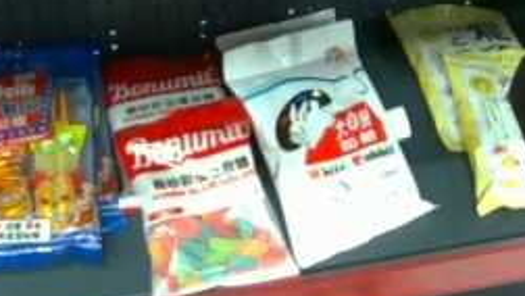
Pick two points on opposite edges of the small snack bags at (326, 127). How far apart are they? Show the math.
Actual size ≈ 12.4 cm
Edge pixels: (263, 153), (381, 106)
Apparent size = √((381 - 263)² + (153 - 106)²) = 127 px
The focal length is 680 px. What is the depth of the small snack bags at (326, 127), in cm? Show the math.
Depth = focal length × actual size / apparent size = 680 × 12.4 / 127 = 66.4 cm
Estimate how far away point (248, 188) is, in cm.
60.2
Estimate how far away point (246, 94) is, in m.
0.65
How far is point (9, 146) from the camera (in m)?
0.62
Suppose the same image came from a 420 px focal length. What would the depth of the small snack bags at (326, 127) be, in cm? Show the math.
Depth = focal length × actual size / apparent size = 420 × 12.4 / 127 = 41.0 cm
